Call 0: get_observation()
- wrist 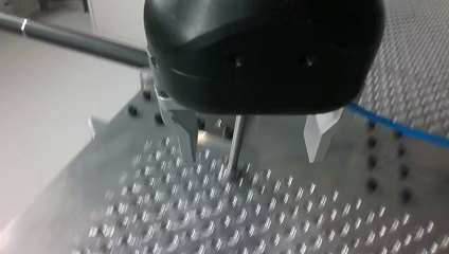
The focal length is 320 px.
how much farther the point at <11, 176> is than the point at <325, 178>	80.0 cm
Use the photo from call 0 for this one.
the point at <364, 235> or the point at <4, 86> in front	The point at <364, 235>
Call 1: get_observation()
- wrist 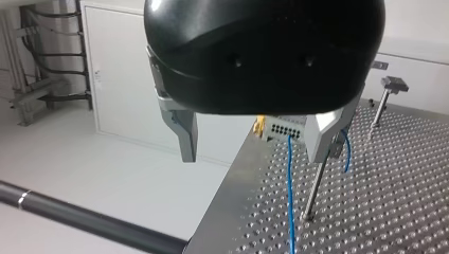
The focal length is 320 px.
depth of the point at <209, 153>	166.5 cm
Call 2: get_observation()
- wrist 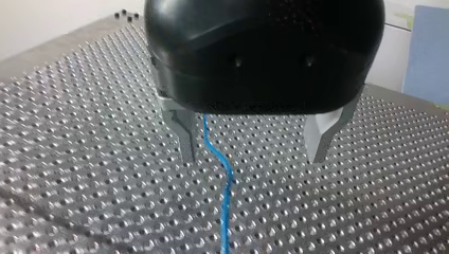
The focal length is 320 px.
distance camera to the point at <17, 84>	43.2 cm
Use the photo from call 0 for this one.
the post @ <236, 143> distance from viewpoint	25.9 cm
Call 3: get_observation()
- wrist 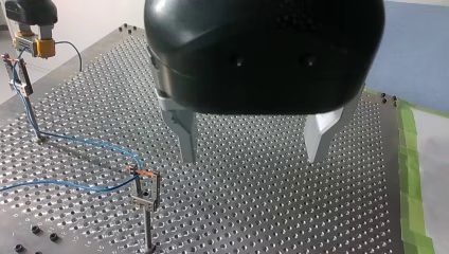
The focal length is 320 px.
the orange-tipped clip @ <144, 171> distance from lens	36.0 cm
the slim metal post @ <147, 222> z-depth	41.9 cm
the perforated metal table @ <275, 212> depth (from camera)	54.2 cm
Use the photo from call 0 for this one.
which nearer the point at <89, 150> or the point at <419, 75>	The point at <89, 150>
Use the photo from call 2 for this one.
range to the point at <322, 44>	7.9 cm
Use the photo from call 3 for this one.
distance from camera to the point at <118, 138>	61.9 cm
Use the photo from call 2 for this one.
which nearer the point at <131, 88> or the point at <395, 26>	The point at <131, 88>
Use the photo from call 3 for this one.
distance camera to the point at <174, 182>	55.9 cm
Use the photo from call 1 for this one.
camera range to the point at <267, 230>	42.1 cm
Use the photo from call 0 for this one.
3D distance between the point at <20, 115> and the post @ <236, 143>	134.8 cm
